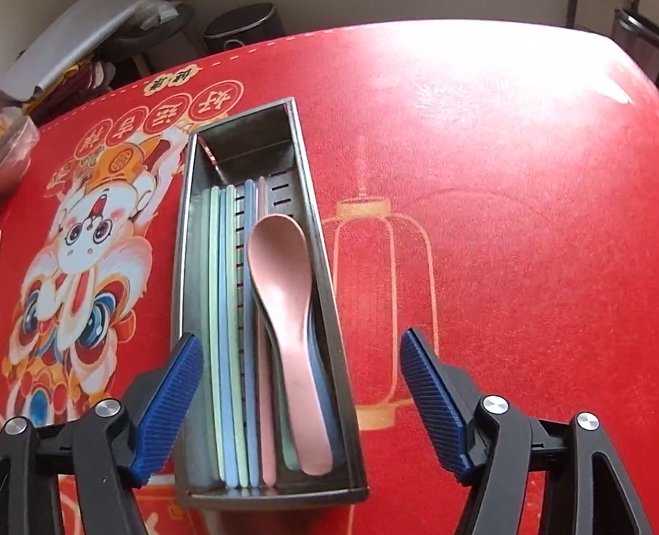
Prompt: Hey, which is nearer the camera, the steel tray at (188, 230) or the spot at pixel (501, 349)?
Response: Looks like the spot at pixel (501, 349).

